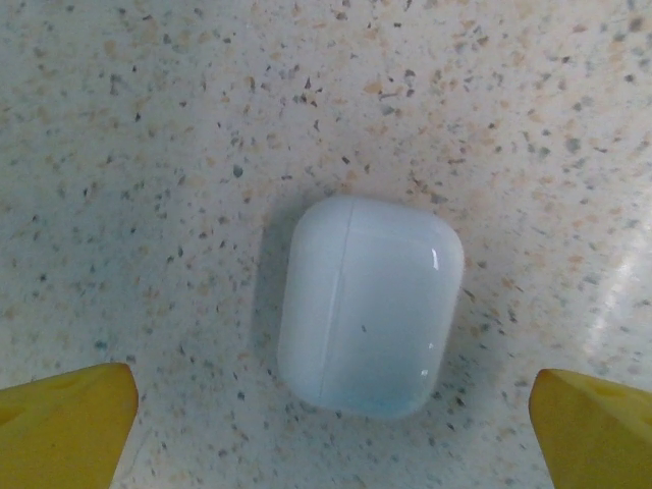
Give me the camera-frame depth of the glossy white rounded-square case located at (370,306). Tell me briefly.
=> Depth: 9.9 cm.
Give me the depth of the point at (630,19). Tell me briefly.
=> Depth: 9.2 cm.
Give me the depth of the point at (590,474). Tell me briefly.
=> Depth: 7.2 cm.
